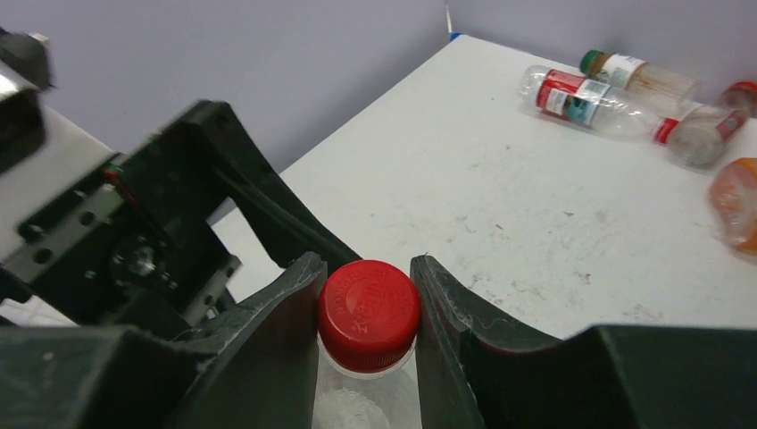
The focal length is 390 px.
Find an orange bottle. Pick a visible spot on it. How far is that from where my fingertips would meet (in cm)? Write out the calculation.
Where the fingertips would meet: pixel (367, 261), depth ≈ 14.9 cm
Orange bottle: pixel (734, 185), depth ≈ 42.7 cm
Ahead = object depth - fingertip depth = 42.7 - 14.9 = 27.8 cm
Right of the fingertips ≈ 40.3 cm
Down from the fingertips ≈ -5.0 cm
Distance = sqrt(ahead^2 + right^2 + down^2) = sqrt(27.8^2 + 40.3^2 + (-5.0)^2) = 49.2 cm
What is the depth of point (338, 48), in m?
0.739
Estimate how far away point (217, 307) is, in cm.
21.8
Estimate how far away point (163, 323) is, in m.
0.184
